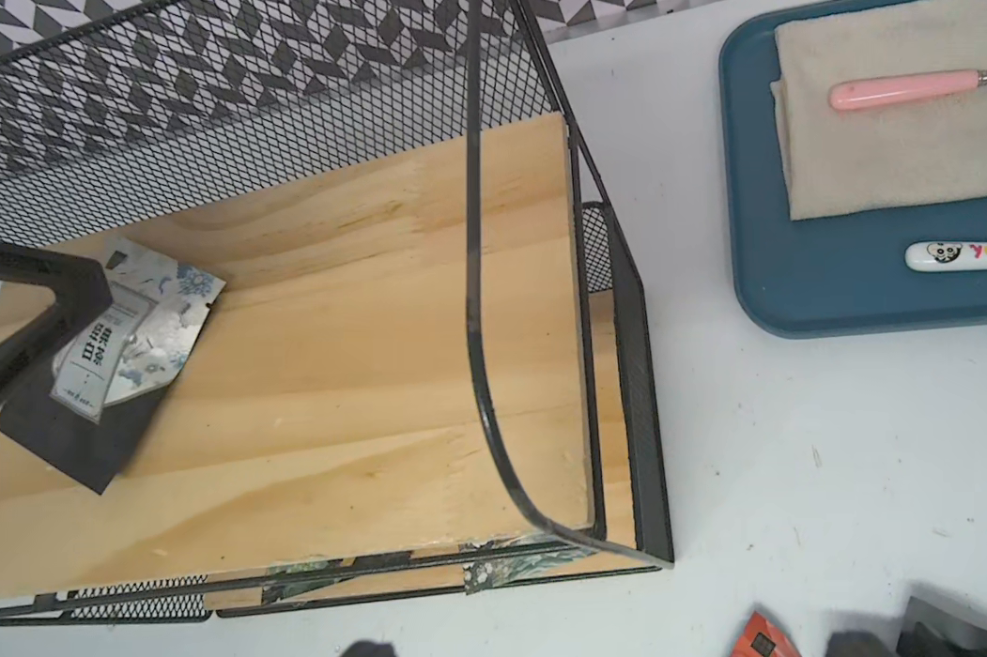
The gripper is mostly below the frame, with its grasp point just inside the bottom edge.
Exercise: find the lateral displacement from the fingertips to the blue tray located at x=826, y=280. (in m)
Answer: right: 0.155 m
Determine the axial distance between the fingertips and the blue tray. (in m)
Answer: 0.273 m
